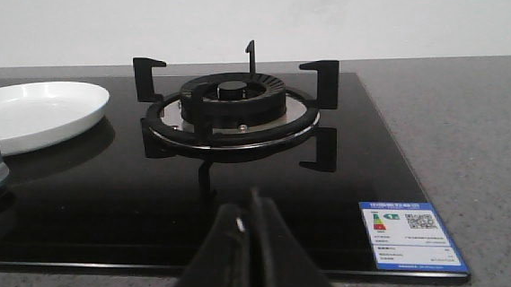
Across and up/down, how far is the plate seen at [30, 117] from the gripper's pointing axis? Left 23.1 cm, down 9.9 cm
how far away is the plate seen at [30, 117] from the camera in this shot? 47.9 cm
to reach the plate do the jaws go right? No
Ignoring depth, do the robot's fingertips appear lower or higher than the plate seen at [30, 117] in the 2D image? Lower
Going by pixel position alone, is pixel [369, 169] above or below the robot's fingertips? Above
